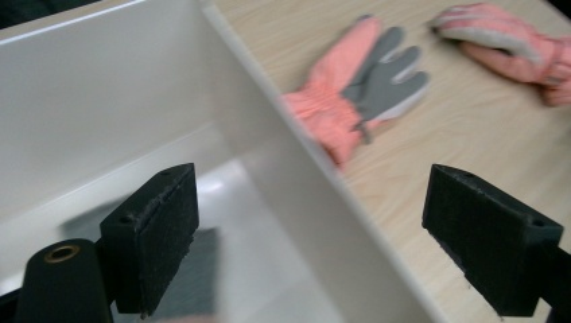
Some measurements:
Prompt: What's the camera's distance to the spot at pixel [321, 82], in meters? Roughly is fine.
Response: The spot at pixel [321, 82] lies at roughly 0.29 m from the camera.

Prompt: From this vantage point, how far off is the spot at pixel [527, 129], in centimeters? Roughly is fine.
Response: In this image, the depth of the spot at pixel [527, 129] is roughly 35 cm.

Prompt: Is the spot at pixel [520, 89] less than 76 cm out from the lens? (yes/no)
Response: yes

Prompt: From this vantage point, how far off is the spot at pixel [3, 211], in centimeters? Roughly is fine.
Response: The spot at pixel [3, 211] has a depth from the camera of 23 cm.

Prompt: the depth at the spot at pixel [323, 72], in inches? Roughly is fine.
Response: Looking through the camera, the spot at pixel [323, 72] is about 11 in away.

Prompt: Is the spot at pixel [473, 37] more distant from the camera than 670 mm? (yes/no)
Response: no

